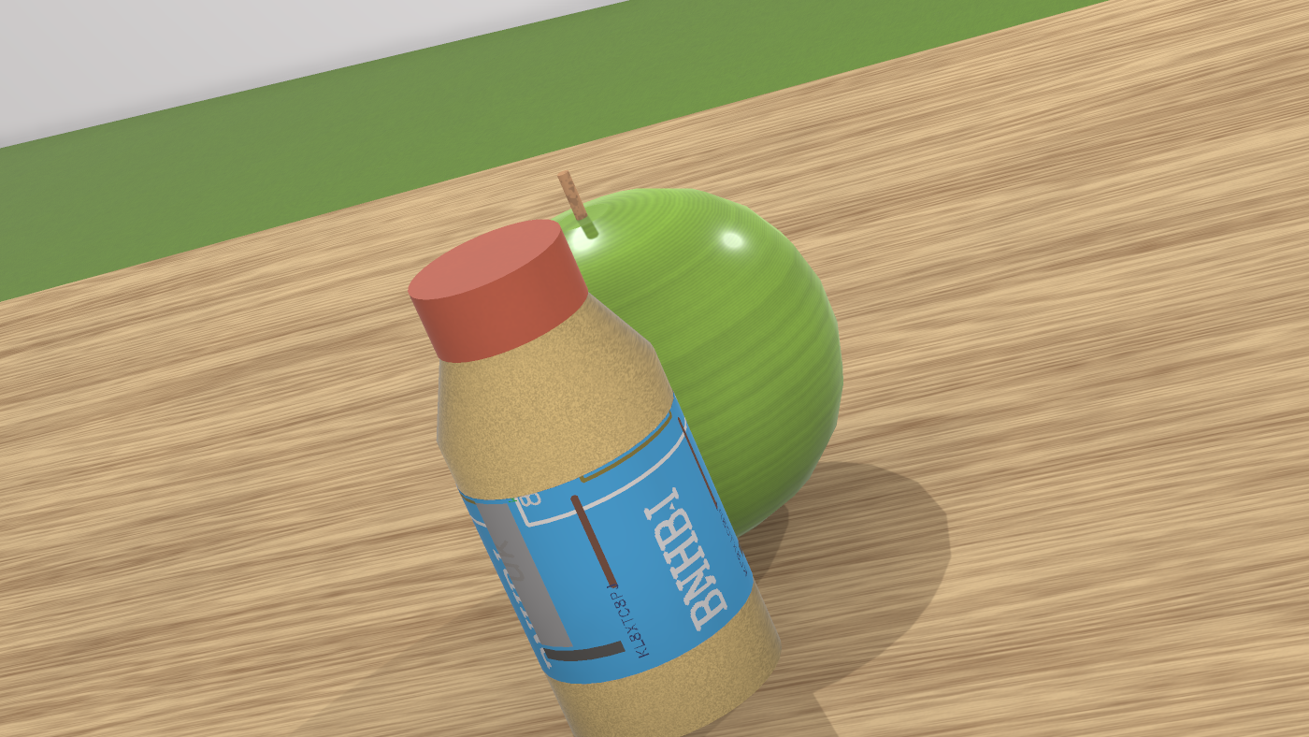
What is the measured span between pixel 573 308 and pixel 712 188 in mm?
309

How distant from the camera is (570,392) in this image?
52.7cm

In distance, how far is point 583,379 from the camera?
1.732ft

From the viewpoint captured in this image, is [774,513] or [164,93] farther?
[164,93]

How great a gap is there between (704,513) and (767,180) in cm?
29.0

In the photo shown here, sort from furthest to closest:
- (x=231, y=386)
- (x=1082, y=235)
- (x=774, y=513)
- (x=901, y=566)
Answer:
(x=231, y=386), (x=1082, y=235), (x=774, y=513), (x=901, y=566)

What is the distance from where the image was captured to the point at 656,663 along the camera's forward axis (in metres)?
0.542

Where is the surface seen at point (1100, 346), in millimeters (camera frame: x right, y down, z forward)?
(95, -5, 632)

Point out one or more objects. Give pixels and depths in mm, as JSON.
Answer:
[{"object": "bottle", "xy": [589, 492], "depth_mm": 530}]

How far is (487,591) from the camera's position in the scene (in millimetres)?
643

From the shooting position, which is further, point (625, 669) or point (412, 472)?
point (412, 472)

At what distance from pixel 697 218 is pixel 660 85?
397.9cm

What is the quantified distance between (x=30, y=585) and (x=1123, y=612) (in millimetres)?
339

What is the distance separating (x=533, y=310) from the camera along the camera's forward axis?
0.526 metres

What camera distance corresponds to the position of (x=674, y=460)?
0.539 m

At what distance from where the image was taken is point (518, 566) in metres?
0.541

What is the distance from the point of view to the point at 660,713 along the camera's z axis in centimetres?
54.6

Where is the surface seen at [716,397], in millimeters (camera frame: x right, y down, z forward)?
(12, 6, 578)
